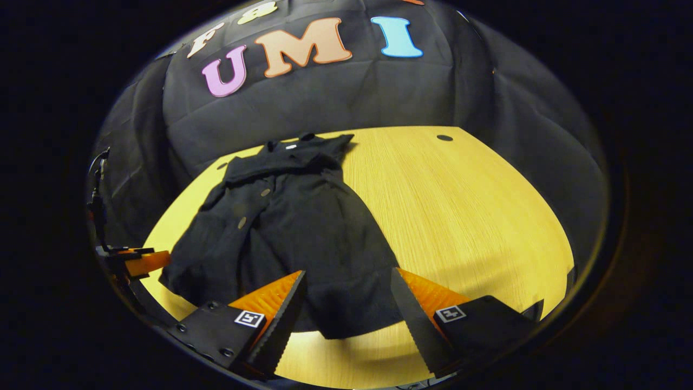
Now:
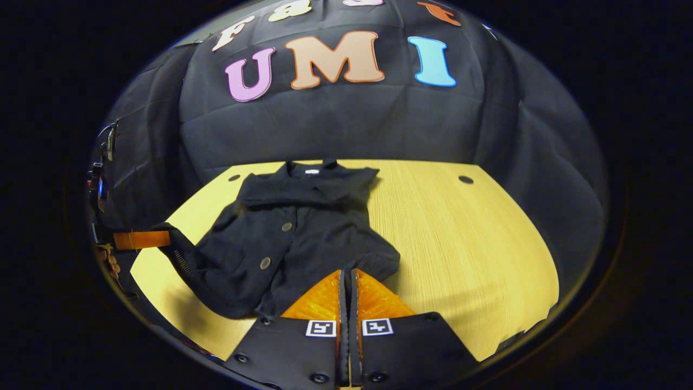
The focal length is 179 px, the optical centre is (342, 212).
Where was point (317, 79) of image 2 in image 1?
[288, 65]
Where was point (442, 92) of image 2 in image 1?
[410, 62]
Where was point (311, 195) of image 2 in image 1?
[287, 163]
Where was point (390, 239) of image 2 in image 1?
[362, 190]
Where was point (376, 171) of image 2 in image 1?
[350, 136]
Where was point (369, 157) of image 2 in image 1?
[348, 128]
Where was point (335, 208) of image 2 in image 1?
[312, 171]
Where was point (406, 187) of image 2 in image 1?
[382, 148]
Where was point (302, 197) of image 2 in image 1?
[279, 165]
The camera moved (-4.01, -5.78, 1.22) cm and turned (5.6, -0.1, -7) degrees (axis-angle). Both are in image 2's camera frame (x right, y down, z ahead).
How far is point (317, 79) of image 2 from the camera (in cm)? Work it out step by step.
Same point in image 1: (288, 65)
Lens distortion: too large to triangulate
Depth: about 48.4 cm
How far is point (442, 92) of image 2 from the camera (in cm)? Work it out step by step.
Same point in image 1: (410, 62)
Lens distortion: too large to triangulate
Depth: about 43.7 cm
